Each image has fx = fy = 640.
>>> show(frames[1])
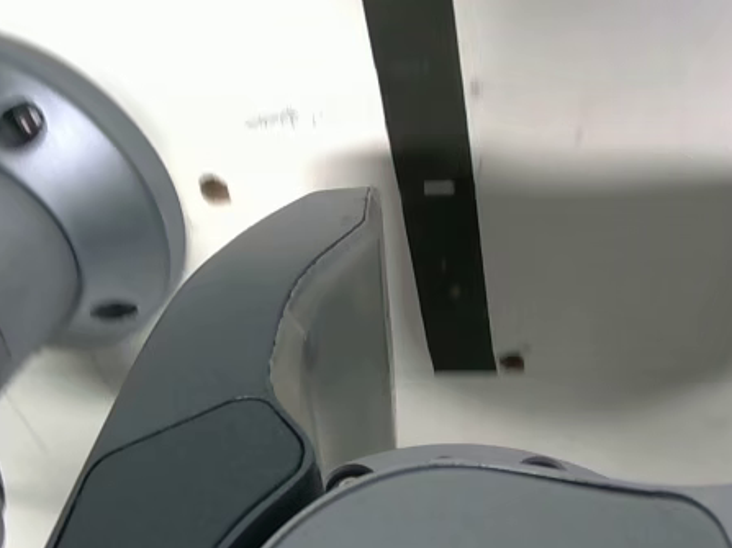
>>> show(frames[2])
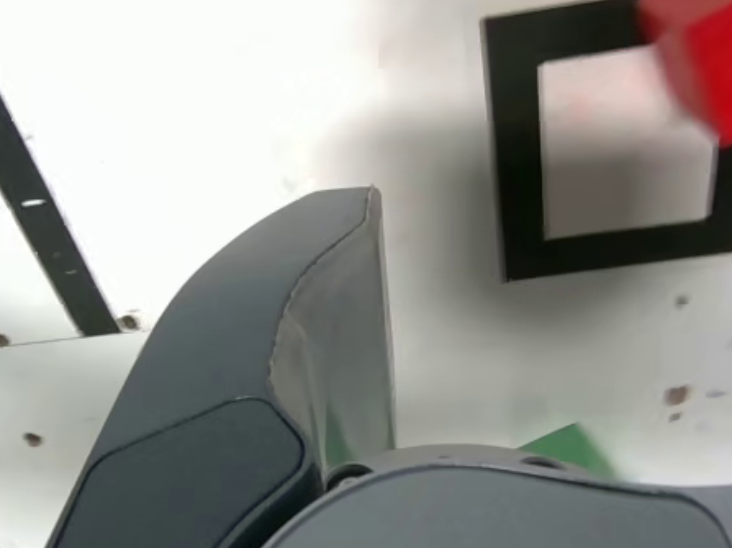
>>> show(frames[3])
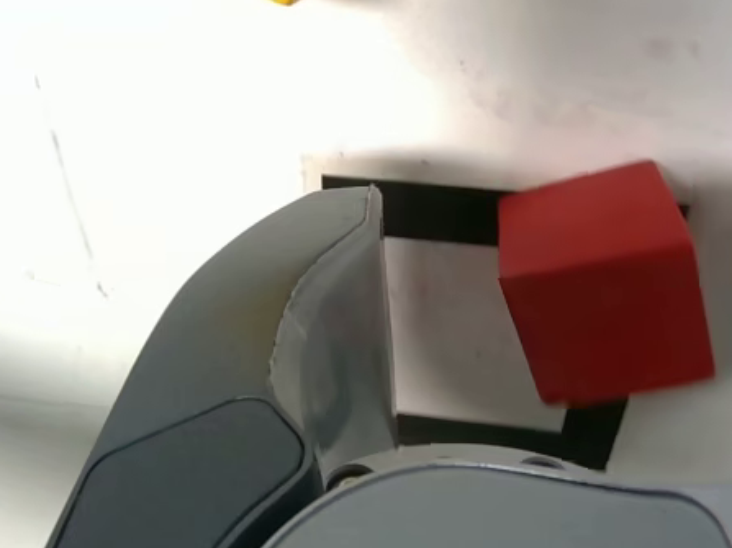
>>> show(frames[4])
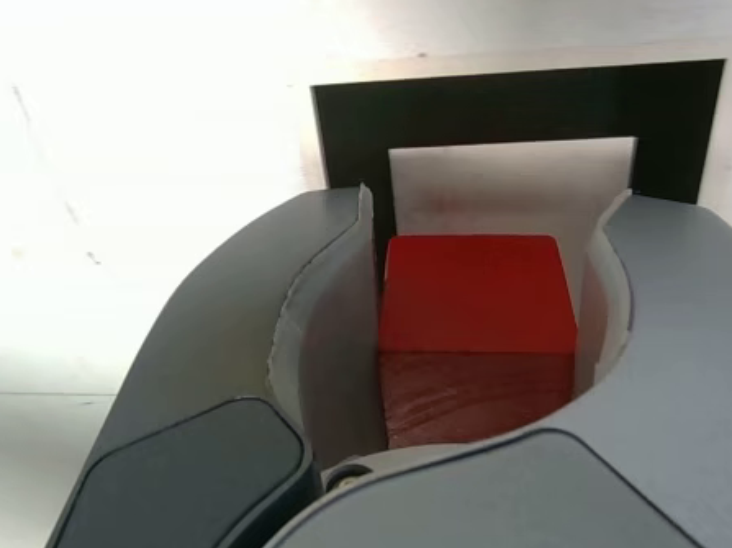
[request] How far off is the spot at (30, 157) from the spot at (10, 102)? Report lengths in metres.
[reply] 0.016 meters
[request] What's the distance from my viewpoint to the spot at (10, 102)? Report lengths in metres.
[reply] 0.170 meters
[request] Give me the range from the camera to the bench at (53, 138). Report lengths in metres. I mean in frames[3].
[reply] 0.185 meters
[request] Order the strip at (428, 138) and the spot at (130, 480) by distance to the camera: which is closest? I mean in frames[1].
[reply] the spot at (130, 480)
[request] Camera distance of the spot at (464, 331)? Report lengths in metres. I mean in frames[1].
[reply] 0.195 meters
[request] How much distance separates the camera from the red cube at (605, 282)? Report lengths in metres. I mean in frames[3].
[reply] 0.134 meters
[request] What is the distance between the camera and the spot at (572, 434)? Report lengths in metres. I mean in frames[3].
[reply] 0.216 meters
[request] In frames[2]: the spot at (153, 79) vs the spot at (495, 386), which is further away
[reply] the spot at (495, 386)
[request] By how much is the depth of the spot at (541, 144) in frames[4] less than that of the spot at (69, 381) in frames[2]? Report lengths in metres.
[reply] 0.147 meters
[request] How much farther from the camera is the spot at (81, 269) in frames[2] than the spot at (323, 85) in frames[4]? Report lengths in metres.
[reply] 0.111 meters
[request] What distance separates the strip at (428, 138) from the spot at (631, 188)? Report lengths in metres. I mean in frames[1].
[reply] 0.052 meters
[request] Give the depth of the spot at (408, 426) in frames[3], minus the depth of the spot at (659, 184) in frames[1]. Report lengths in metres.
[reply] 0.072 meters
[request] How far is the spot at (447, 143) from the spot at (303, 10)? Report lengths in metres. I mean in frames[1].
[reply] 0.046 meters
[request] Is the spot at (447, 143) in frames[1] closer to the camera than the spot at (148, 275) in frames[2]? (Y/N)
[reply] Y
